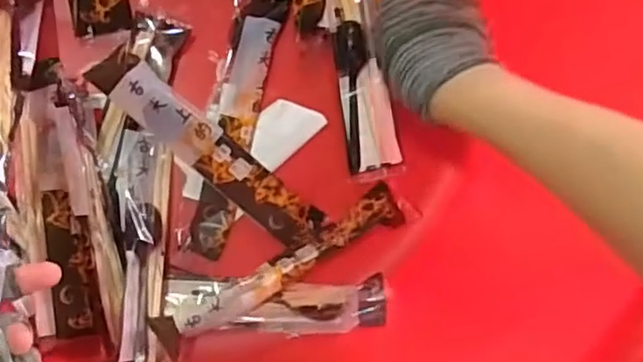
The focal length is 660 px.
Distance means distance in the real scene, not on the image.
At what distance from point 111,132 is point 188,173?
72 millimetres

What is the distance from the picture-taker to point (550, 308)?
456 mm

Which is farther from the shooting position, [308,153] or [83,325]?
[308,153]

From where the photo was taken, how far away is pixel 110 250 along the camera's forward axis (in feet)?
1.69

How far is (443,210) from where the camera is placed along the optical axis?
0.57 meters

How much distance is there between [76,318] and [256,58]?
0.26 m

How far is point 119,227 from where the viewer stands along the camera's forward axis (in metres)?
0.52

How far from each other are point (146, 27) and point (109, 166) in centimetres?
11.8

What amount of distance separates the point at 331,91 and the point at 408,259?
0.15m

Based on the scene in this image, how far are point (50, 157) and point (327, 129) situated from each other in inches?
9.07

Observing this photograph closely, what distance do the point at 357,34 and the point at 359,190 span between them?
0.428 ft

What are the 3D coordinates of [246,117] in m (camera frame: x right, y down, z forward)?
(-0.063, -0.053, 0.544)

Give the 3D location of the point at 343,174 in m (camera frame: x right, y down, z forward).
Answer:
(0.017, -0.006, 0.567)

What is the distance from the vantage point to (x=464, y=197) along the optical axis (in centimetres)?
56.6

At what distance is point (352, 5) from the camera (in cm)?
55.1

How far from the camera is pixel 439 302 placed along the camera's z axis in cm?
52.5

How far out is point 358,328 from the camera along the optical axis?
548 mm

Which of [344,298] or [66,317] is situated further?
[344,298]

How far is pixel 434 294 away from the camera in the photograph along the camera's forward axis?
53.1 cm

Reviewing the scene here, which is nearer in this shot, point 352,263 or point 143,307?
point 143,307

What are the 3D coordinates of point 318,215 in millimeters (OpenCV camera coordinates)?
(-3, 28, 563)
